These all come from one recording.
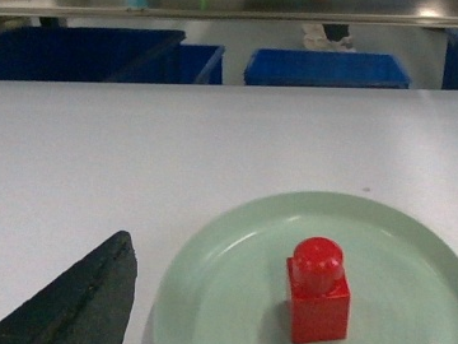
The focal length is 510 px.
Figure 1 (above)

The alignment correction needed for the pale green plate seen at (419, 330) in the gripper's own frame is 0.057 m right and 0.171 m down.
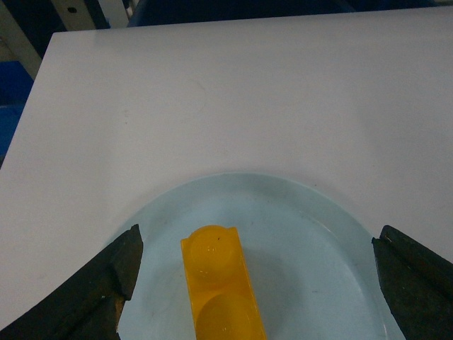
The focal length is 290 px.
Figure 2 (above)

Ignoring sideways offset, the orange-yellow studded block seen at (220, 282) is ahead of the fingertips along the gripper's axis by 0.010 m.
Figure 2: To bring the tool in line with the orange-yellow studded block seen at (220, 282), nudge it left.
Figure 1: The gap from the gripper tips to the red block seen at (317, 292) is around 0.174 m.
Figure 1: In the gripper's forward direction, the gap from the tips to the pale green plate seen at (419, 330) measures 0.119 m.
